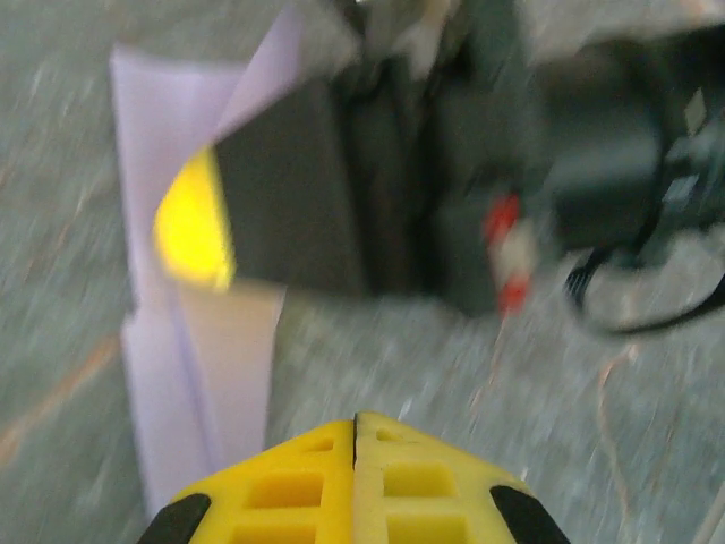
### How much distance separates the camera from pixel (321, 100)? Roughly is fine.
~10 centimetres

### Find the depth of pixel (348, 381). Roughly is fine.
~16 centimetres

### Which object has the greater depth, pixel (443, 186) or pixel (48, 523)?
Pixel (48, 523)

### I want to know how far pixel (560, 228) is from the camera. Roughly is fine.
~11 centimetres

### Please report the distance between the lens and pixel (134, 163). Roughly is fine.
~15 centimetres

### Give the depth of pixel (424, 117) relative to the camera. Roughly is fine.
~11 centimetres

